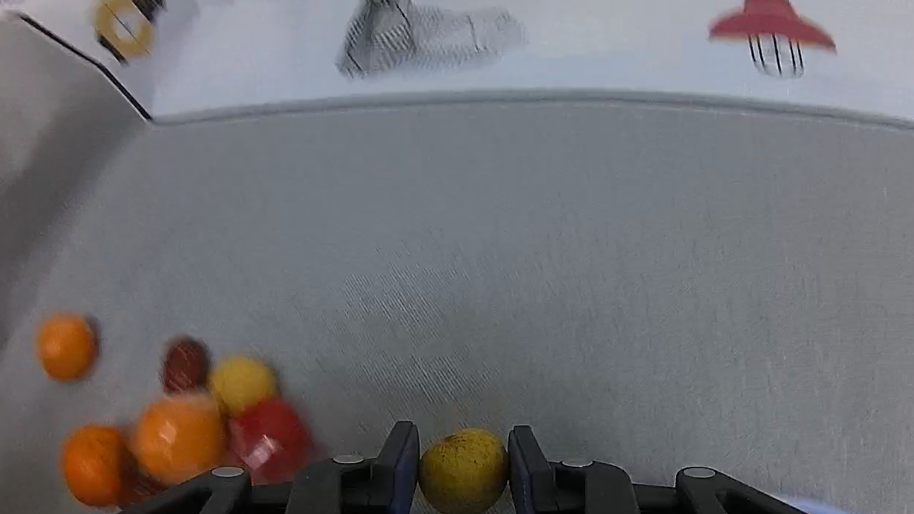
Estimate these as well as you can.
Q1. What camera-frame translation would place the grey cloth at 824,308 exactly where the small round yellow fruit at 462,471 is (left/right, up/down, forward/back)? Round it.
A1. 0.15 metres to the left, 0.04 metres down, 0.07 metres back.

Q2. As the frame is displayed, does the grey cloth at 824,308 sit down or up from the red fruit at 270,438?
A2. Up.

Q3. To reach the small round yellow fruit at 462,471, does the red fruit at 270,438 need to go left or right, judging by the image?
A3. Right.

